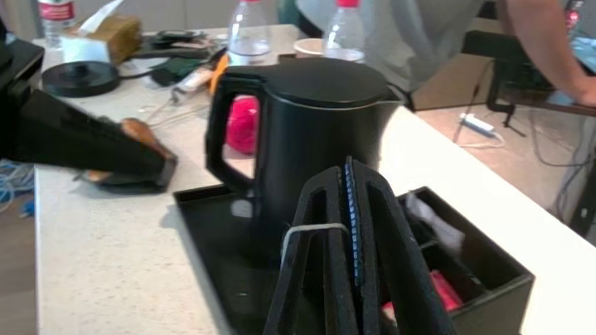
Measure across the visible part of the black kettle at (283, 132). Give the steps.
Actual span ≈ 20.2 cm
Endpoints: (223, 182), (365, 66)
Span in pixels = √((365 - 223)² + (182 - 66)²) = 183 px
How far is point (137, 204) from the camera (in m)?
0.660
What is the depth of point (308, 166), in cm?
51.3
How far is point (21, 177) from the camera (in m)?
2.100
